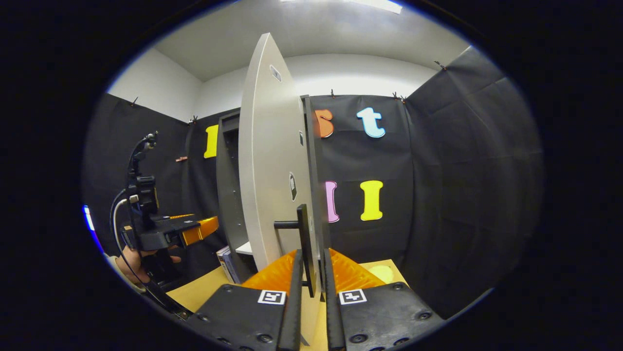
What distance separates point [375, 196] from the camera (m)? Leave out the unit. 0.879
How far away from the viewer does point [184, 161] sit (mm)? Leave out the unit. 873
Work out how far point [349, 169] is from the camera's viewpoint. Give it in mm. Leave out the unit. 897
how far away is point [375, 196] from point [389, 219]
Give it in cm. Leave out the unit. 19.5
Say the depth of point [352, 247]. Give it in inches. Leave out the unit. 34.4
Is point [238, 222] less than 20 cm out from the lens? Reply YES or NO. NO
